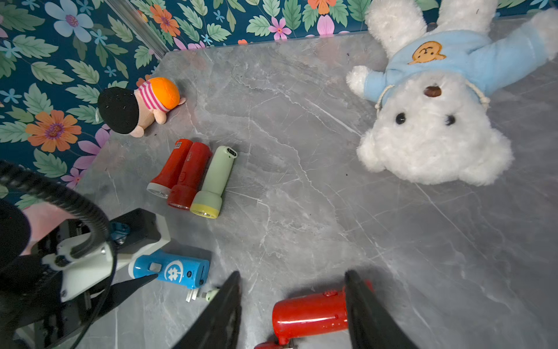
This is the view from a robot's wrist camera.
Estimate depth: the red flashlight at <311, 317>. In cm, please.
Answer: Close to 21.6 cm.
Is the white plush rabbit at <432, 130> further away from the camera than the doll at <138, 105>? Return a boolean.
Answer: false
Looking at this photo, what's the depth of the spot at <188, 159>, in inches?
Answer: I'd say 14.6 in.
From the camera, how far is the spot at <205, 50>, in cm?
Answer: About 60.5 cm.
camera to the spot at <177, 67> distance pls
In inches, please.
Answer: 24.1 in or so.
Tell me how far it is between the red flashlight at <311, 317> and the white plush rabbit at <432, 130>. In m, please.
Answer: Close to 0.227 m.
